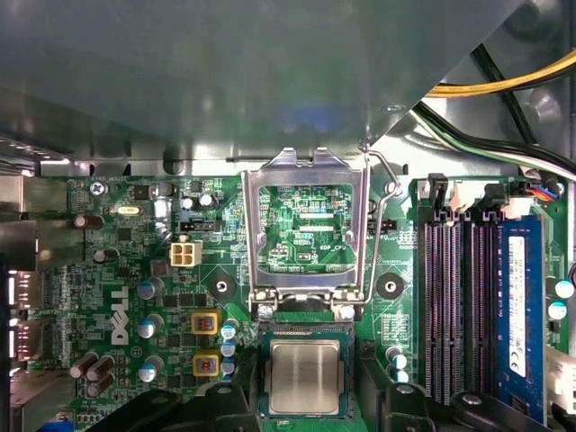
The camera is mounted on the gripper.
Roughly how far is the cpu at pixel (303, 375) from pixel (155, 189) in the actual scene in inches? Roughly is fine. 4 in
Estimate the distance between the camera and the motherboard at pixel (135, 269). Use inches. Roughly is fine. 6 in
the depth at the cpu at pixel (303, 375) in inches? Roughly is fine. 6 in
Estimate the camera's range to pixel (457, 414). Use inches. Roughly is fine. 4 in
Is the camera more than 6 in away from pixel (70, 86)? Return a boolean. false
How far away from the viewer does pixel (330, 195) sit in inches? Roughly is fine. 6 in
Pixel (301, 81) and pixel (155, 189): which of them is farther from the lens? pixel (155, 189)
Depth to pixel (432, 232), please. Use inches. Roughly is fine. 6 in
